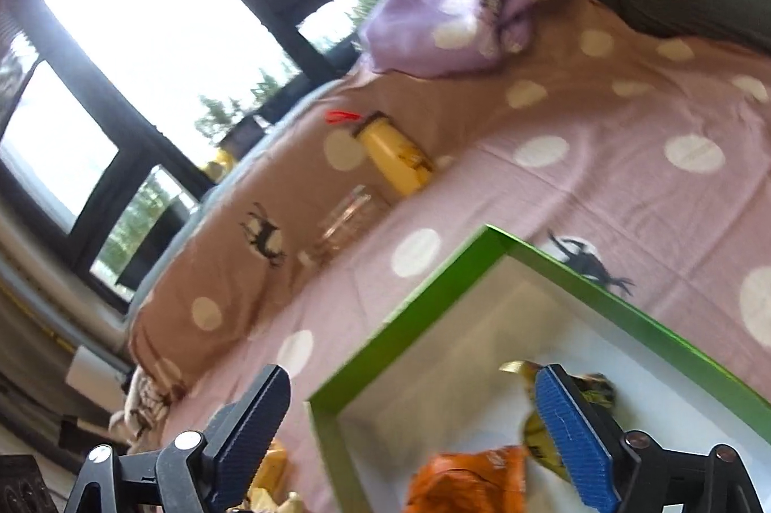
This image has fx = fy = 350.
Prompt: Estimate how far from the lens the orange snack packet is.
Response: 16.2 centimeters

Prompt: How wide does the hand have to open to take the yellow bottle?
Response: 6.3 centimeters

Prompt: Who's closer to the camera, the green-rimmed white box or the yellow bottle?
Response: the green-rimmed white box

